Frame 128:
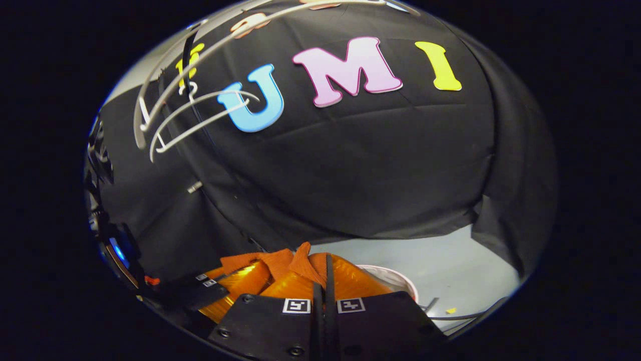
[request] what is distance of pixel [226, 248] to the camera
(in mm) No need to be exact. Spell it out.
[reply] one thousand one hundred twenty-five millimetres
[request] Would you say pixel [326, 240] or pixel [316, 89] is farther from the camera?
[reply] pixel [326, 240]
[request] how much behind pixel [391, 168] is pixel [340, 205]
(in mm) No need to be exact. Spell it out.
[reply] one hundred fifty-five millimetres
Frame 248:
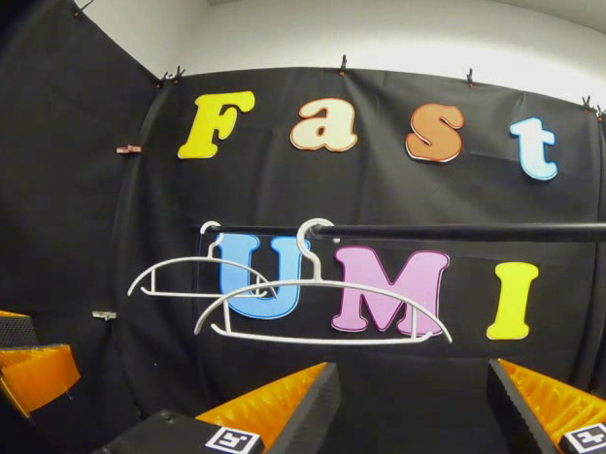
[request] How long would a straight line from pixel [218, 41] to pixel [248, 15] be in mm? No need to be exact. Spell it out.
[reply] two hundred forty-two millimetres
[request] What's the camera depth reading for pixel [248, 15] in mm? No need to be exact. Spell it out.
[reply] one thousand two hundred forty-three millimetres
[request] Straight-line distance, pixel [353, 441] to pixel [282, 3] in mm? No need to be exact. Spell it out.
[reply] two thousand two hundred three millimetres
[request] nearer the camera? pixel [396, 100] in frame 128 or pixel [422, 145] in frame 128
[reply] pixel [396, 100] in frame 128
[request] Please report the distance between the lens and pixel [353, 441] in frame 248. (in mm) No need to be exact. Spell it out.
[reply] eight hundred eight millimetres
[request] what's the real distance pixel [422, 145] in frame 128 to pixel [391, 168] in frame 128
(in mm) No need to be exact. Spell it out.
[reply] one hundred seventy-five millimetres
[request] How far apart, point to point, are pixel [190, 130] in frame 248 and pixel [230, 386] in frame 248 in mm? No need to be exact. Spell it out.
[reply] one thousand eighty millimetres
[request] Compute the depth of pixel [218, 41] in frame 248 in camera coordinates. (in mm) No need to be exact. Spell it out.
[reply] one thousand two hundred eighteen millimetres
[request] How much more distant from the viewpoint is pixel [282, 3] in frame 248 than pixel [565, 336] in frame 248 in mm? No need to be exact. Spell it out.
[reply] five hundred fifty-two millimetres
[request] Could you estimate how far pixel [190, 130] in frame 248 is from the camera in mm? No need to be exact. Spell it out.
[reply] one thousand one hundred thirty-five millimetres
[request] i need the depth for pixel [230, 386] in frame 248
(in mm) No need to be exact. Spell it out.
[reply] one thousand four millimetres
